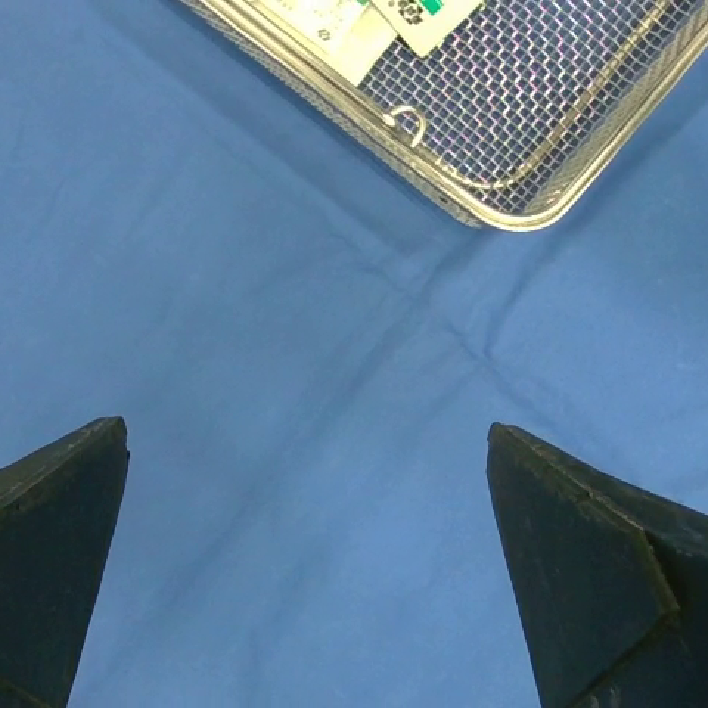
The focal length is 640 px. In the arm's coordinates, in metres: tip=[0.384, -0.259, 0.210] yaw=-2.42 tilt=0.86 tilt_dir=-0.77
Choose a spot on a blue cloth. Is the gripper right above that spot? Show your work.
Blue cloth: pixel (43, 229)
Going straight down, the gripper lands at: (342, 386)
Gap right in the picture ≈ -0.159 m
Gap up in the picture ≈ 0.084 m
Picture right, in the arm's axes = (cos(yaw), sin(yaw)) = (cos(-2.42), sin(-2.42)) = (-0.751, -0.661)
Picture up, in the arm's axes = (-sin(yaw), cos(yaw)) = (0.661, -0.751)
Move = gap right · picture right + gap up · picture up = -0.159 · (-0.751, -0.661) + 0.084 · (0.661, -0.751) = (0.175, 0.042) m
New position = tip + move = (0.384, -0.259) + (0.175, 0.042) = (0.559, -0.217) m
Distance to move = √(0.175² + 0.042²) = 0.180 m
Lined up (within 0.02 m)? 0.180 ≥ 0.02, so no
